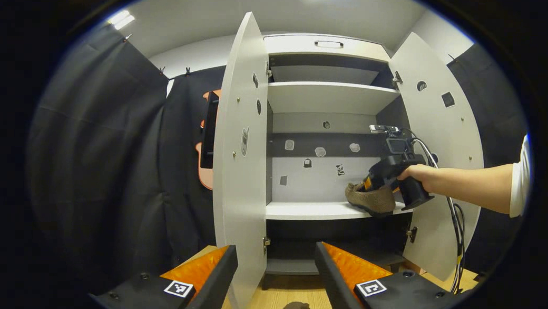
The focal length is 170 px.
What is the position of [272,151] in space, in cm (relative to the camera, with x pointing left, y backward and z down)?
(0.6, -78.2, -1.4)

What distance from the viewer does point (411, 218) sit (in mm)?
373

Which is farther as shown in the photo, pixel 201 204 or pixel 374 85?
pixel 201 204

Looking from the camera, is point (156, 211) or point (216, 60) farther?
point (216, 60)

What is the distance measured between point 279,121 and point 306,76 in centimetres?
28.9

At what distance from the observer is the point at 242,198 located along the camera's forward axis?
27.5 centimetres

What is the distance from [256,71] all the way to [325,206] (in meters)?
0.544

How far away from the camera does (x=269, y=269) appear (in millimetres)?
398

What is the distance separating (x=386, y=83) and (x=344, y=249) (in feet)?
2.554

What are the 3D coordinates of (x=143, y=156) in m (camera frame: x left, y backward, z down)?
(0.730, -0.735, -0.012)

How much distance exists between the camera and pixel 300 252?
0.507 meters

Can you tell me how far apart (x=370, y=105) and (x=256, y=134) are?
572mm

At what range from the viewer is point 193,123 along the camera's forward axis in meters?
0.983

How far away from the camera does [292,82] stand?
21.89 inches

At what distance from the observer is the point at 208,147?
9.86 inches

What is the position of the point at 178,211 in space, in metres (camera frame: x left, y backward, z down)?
(0.597, -0.875, 0.383)

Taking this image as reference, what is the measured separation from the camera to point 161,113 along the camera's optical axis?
92.1 centimetres

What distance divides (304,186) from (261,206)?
14.92 inches

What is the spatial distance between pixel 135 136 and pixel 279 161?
0.793m

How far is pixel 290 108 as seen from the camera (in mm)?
759

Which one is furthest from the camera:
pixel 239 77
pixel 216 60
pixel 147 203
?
pixel 216 60

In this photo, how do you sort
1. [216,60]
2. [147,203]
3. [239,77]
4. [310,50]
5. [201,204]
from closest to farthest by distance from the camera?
[239,77] → [310,50] → [147,203] → [201,204] → [216,60]

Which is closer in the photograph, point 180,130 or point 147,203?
point 147,203
